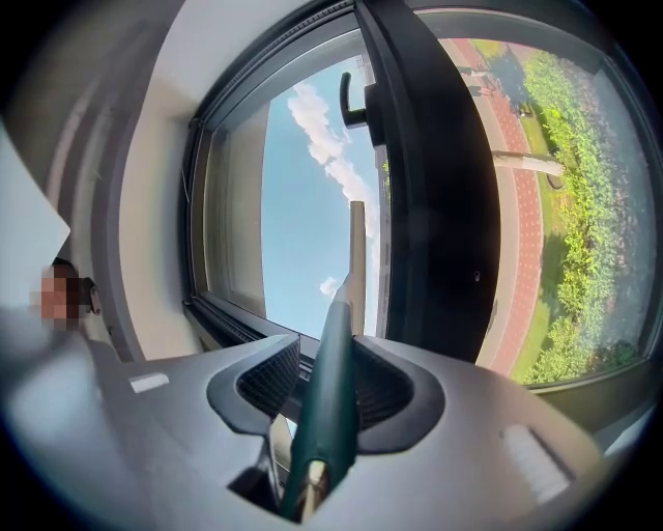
**Need to know the nearer one: the surface at <222, 267> or the surface at <396, 364>.**
the surface at <396, 364>

**What's the range from the camera to the surface at <256, 165>?**
468 millimetres

**Which one is more in the foreground, the surface at <395, 157> or the surface at <256, 163>?**
the surface at <395, 157>

**What's the depth to the surface at <270, 272>?**
481 millimetres

**Is the separation between the surface at <254, 296> and the camera under 800 millimetres?**
yes

